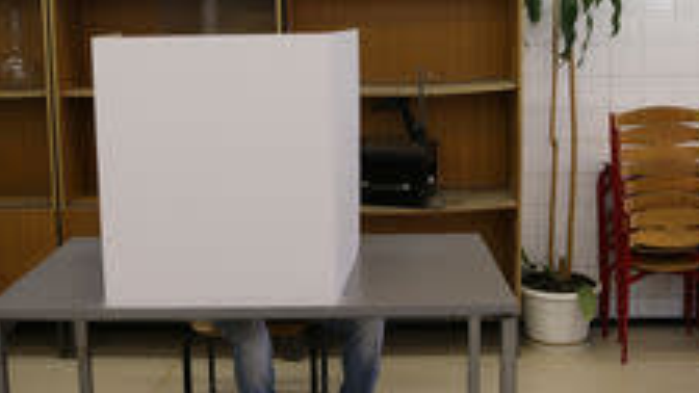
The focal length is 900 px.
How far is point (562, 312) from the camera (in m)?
3.68
